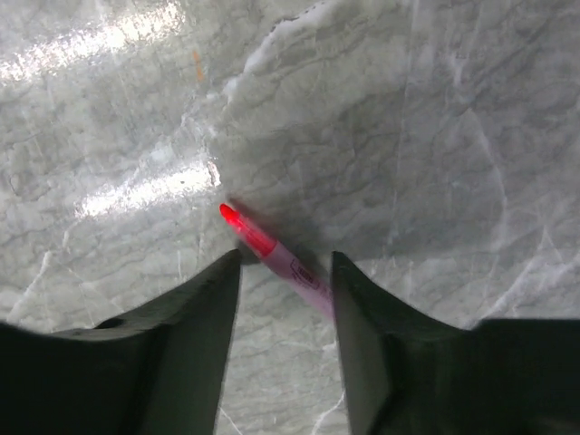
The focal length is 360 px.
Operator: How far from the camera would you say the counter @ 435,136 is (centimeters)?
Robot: 12.7cm
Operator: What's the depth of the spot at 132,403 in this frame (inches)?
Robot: 2.4in
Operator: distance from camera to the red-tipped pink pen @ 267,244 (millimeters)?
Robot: 142mm
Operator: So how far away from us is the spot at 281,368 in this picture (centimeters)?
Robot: 18.9cm
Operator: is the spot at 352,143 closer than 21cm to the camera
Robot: yes
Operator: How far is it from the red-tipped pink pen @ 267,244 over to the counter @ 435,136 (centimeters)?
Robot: 7.5cm
